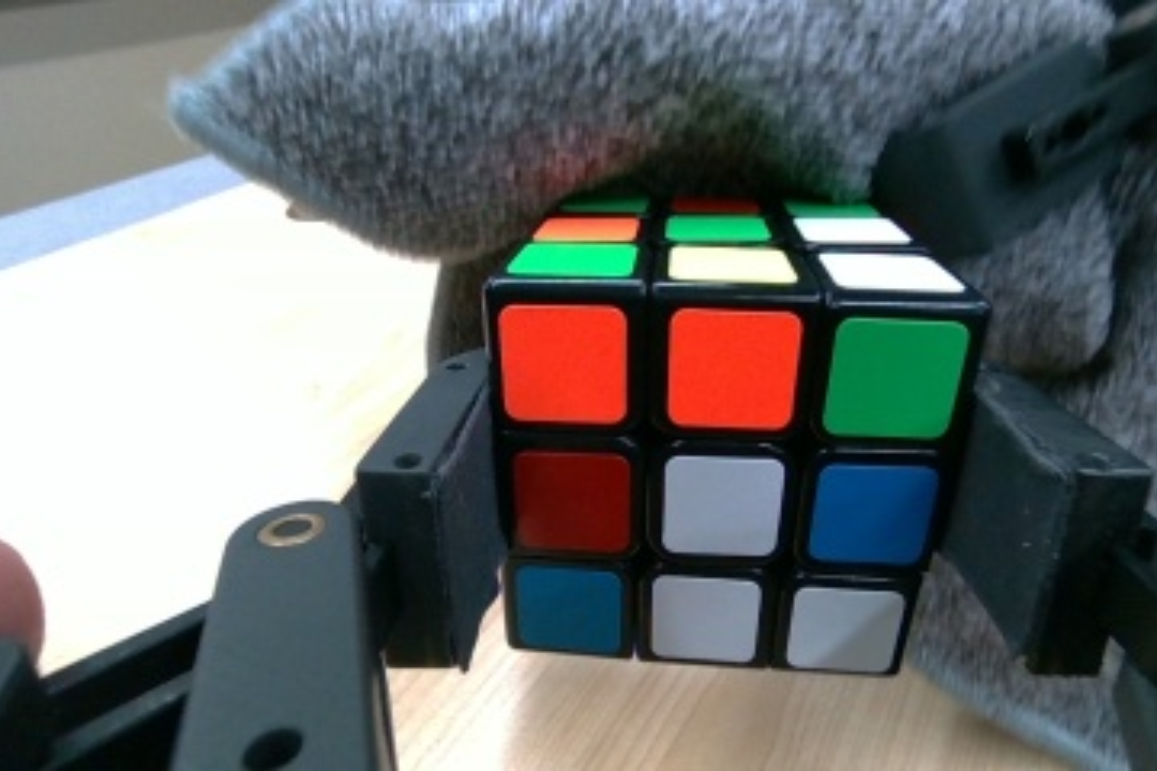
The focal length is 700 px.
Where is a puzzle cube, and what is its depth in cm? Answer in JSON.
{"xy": [734, 467], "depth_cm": 8.3}
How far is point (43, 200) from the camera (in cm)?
125.1
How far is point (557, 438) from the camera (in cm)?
8.4
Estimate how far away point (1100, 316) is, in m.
0.13
